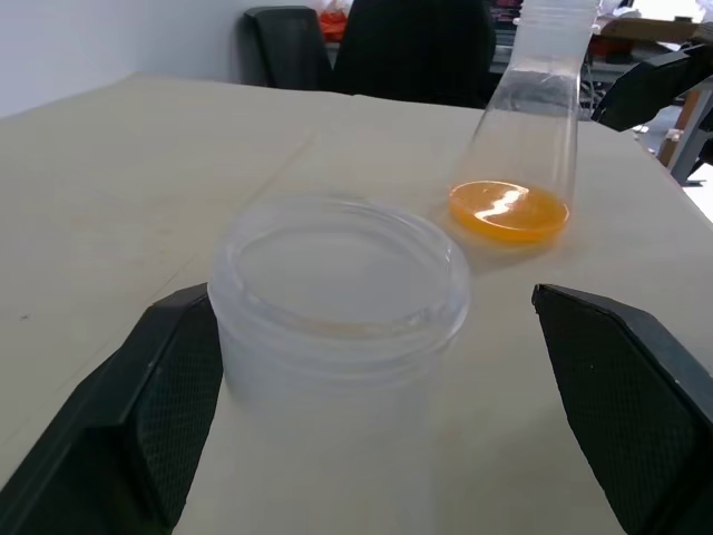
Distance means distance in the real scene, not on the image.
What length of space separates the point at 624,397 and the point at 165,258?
11.47 inches

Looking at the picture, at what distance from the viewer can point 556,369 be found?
92mm

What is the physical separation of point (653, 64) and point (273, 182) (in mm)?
308

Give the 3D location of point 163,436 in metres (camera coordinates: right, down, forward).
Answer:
(-0.028, 0.024, 0.063)

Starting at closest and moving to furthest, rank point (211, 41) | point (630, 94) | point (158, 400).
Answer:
point (158, 400), point (630, 94), point (211, 41)

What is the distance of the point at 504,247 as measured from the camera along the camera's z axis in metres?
0.313

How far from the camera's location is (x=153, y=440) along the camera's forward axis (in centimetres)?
6.0

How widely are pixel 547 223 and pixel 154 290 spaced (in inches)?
10.52

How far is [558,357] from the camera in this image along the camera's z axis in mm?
91

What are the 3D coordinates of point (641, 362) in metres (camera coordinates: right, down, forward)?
(0.043, 0.014, 0.065)

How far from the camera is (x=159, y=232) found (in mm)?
329

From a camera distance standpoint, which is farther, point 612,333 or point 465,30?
point 465,30

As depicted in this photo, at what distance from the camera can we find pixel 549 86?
0.261 meters

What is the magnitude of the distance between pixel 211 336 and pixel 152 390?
2.2cm

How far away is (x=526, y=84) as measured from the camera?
0.266 metres

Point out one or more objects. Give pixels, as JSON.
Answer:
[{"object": "orange liquid", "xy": [509, 213]}, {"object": "taller clear tapering container", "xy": [535, 100]}]

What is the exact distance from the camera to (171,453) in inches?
2.57

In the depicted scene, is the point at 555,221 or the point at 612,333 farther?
the point at 555,221
